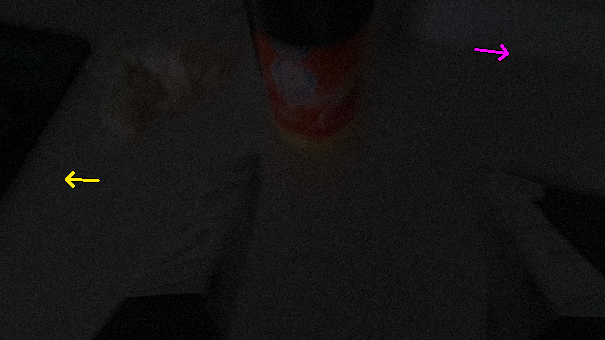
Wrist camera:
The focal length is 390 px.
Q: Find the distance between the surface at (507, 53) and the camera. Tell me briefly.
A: Around 273 mm.
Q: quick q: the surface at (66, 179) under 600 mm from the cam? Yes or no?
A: Yes.
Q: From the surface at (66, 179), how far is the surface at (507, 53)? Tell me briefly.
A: Around 308 mm.
